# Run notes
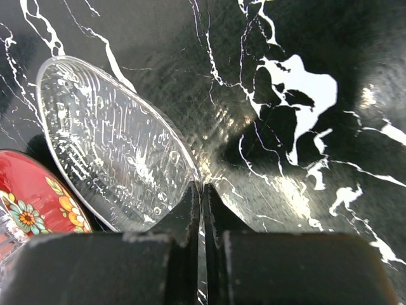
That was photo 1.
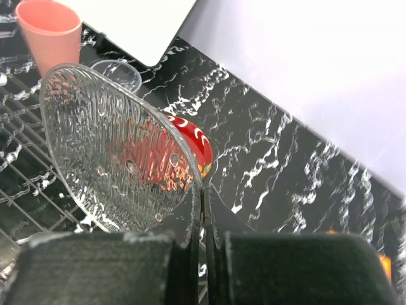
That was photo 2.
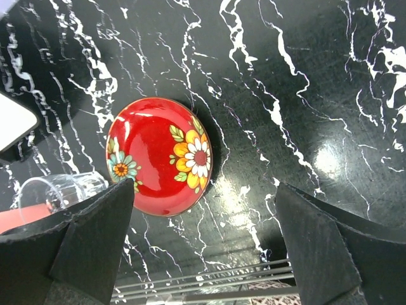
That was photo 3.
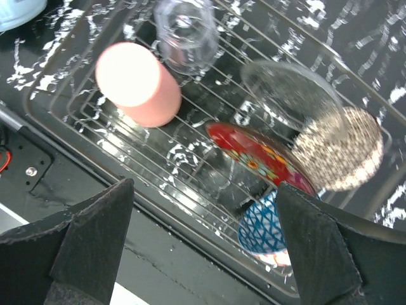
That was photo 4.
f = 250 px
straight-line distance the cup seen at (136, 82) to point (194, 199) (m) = 0.222
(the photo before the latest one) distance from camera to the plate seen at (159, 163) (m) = 0.337
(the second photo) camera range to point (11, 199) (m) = 0.347
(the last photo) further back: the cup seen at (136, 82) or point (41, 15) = point (41, 15)
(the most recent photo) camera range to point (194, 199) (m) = 0.402
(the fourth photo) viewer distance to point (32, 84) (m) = 0.381
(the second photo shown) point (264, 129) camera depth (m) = 0.604
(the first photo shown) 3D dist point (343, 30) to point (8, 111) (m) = 0.288
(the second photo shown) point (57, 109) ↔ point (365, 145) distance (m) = 0.682
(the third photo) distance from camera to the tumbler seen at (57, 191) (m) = 0.298
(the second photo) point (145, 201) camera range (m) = 0.191
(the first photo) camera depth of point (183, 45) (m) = 0.135
